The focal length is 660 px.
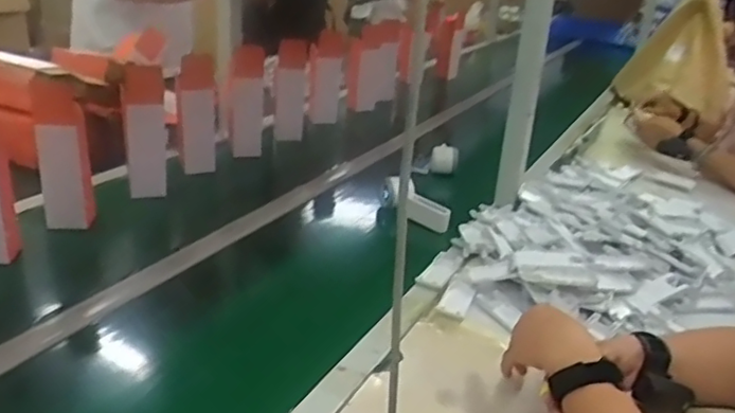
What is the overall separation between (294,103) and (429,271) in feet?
2.523

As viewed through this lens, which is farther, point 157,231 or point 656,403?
point 157,231

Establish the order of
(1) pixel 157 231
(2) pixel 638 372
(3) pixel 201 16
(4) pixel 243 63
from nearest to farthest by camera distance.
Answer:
(2) pixel 638 372
(1) pixel 157 231
(4) pixel 243 63
(3) pixel 201 16

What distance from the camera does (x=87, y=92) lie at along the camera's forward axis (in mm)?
1295

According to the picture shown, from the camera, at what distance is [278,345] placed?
1.271 meters

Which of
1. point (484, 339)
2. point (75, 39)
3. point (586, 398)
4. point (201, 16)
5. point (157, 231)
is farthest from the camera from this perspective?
point (75, 39)

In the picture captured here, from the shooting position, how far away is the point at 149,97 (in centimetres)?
112.3

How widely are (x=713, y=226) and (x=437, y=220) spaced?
0.521 metres

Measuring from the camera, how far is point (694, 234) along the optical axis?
116.3cm

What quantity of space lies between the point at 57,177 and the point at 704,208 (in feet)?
3.971

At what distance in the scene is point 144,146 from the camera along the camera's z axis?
1.162 m

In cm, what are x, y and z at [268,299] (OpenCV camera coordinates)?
(-19.1, 17.9, 126.7)

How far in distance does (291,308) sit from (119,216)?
1.185ft

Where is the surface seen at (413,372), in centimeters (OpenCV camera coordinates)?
(5.5, 19.9, 78.7)

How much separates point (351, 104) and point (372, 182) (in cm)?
32.3

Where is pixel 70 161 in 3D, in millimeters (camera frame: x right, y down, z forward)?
(-463, -70, 1023)

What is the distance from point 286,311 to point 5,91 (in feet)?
2.232

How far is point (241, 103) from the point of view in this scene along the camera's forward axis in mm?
1416

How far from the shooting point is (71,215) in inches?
41.42

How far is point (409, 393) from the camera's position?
0.760 metres

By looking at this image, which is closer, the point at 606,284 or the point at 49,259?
the point at 606,284

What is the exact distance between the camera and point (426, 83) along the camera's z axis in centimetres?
251.3

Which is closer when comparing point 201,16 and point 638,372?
point 638,372
